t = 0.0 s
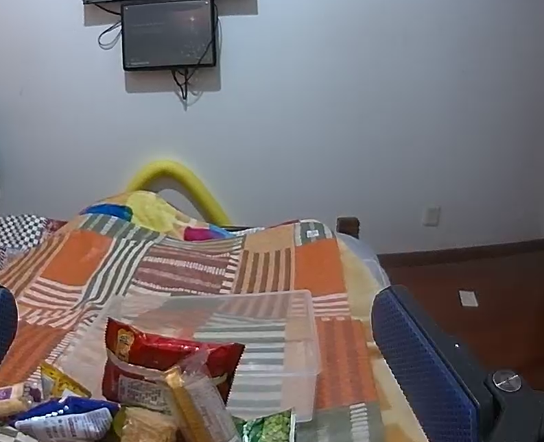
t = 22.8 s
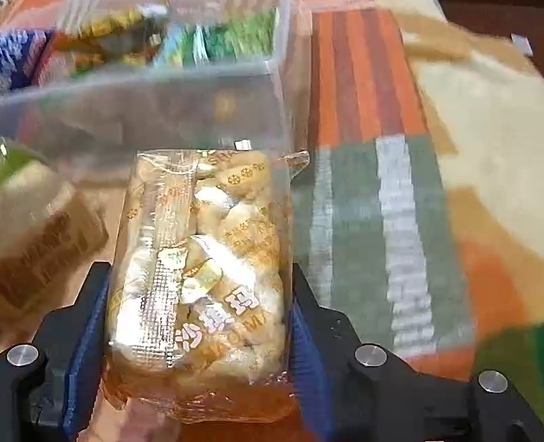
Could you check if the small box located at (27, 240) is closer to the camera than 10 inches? Yep
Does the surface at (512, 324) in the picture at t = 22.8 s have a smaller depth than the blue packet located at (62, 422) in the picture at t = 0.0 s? Yep
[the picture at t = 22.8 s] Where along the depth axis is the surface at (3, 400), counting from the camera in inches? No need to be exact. 2
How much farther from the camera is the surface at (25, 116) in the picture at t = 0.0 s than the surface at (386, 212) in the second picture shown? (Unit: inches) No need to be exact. 58
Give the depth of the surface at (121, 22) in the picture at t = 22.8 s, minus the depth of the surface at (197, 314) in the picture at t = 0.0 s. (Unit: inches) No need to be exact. -13
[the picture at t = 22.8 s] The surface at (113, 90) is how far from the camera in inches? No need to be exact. 7
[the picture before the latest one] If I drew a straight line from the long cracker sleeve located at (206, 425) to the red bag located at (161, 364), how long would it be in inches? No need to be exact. 3
